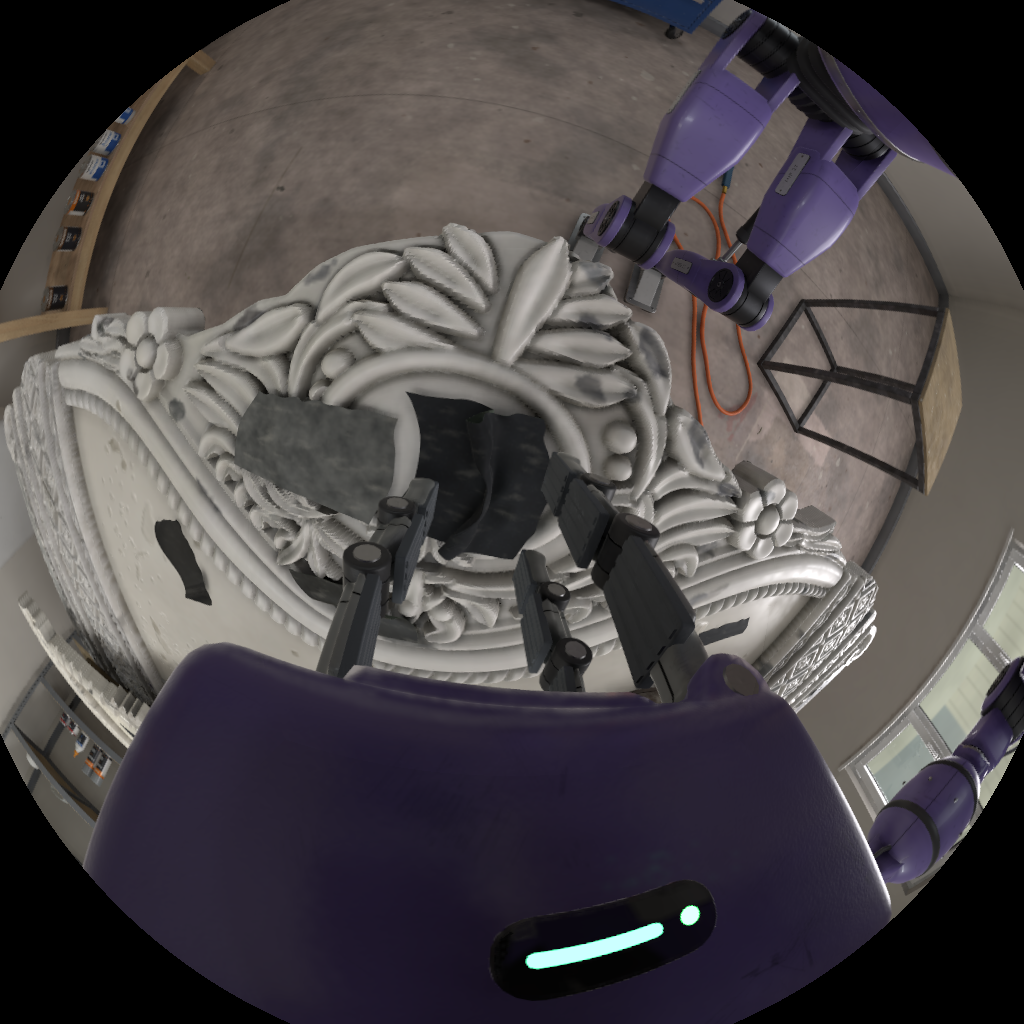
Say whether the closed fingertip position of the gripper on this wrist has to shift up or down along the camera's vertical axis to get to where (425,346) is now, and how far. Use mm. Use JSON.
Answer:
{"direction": "up", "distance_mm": 99}

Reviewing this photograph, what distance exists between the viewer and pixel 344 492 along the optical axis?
0.636ft

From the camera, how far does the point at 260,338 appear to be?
5.84 inches

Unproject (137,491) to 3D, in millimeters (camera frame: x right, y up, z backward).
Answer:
(-393, 22, -193)

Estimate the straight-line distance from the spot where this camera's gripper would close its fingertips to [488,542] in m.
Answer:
0.071

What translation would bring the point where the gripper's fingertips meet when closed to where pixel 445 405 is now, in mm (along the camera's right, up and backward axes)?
(-25, 68, -33)

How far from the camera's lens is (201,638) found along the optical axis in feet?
0.922

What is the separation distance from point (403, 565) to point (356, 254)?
18.2 cm

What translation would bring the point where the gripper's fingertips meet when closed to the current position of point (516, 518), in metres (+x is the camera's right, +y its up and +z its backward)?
(0.015, 0.004, -0.061)

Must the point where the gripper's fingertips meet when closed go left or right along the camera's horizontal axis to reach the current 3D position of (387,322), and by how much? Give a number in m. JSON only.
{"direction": "left", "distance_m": 0.055}

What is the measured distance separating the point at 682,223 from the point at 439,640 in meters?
1.204

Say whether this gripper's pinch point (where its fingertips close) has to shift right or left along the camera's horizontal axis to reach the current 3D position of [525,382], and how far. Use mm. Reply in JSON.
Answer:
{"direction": "right", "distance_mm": 20}

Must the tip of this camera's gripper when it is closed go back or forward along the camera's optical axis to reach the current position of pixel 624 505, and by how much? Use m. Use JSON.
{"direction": "forward", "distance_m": 0.066}

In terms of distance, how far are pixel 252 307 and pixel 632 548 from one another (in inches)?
9.95

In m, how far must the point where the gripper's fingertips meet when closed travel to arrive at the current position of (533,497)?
0.062

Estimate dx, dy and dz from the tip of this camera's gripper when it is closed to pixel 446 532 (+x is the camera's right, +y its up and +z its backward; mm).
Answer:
(-30, -5, -66)

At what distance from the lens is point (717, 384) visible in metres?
0.891

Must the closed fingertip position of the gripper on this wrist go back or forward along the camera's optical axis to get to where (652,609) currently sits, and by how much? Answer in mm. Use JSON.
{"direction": "back", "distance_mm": 80}

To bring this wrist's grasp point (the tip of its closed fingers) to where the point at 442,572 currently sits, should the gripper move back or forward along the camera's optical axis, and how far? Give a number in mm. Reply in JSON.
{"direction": "forward", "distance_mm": 86}

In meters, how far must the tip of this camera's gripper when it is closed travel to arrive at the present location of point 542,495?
0.065
